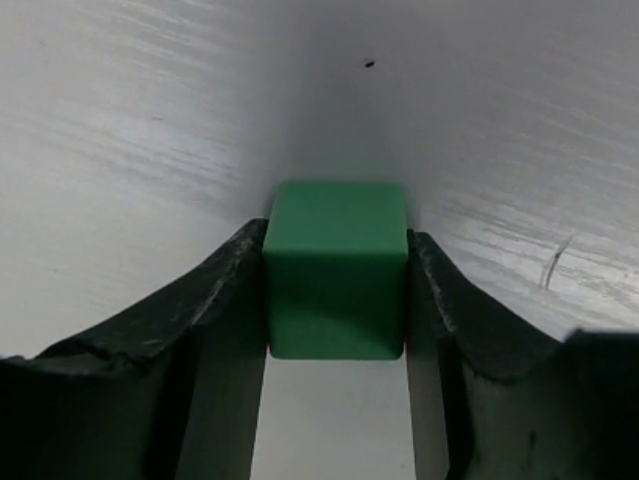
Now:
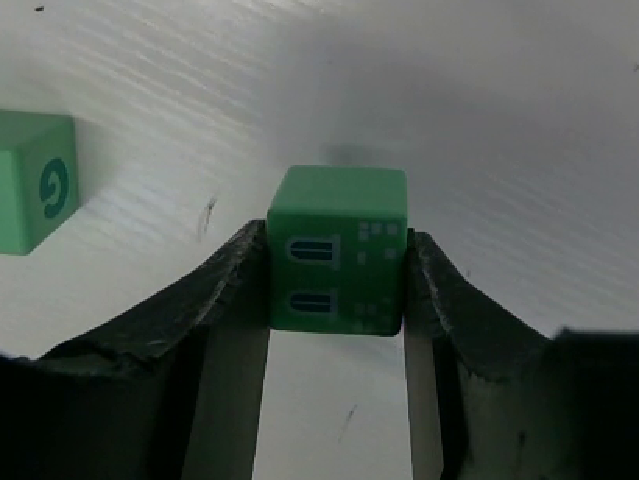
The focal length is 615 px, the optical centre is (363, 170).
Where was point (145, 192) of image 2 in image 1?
[486, 251]
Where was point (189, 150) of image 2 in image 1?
[542, 200]
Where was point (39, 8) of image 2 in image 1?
[371, 64]
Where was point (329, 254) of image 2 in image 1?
moved
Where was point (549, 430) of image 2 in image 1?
on the gripper
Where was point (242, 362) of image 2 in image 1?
on the gripper
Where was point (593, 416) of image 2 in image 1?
on the gripper
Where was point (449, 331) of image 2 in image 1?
on the gripper
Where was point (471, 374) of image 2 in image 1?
on the gripper
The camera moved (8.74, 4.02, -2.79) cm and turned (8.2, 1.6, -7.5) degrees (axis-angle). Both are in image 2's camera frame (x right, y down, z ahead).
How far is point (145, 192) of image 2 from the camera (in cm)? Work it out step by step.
Same point in image 1: (486, 251)
Lens distortion: small
With the camera's turn undone = (486, 251) rotated by (-8.2, -1.6, 7.5) degrees = (454, 357)
Disparity in x = 454 - 145 = 309 px
Pixels from centre = 454 - 363 = 91 px
Depth = (focal length · move right - pixels from centre · move ahead) / disparity = (615 · 8.74 - 91 · (-2.79)) / 309 = (5375.1 - (-253.89)) / 309 = 5628.99 / 309 = 18.2 cm
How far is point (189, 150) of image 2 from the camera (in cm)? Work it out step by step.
Same point in image 1: (542, 200)
Lens distortion: small
With the camera's turn undone = (542, 200) rotated by (-8.2, -1.6, 7.5) degrees = (516, 311)
Disparity in x = 516 - 189 = 327 px
Pixels from centre = 516 - 363 = 153 px
Depth = (focal length · move right - pixels from centre · move ahead) / disparity = (615 · 8.74 - 153 · (-2.79)) / 327 = (5375.1 - (-426.87)) / 327 = 5801.97 / 327 = 17.7 cm
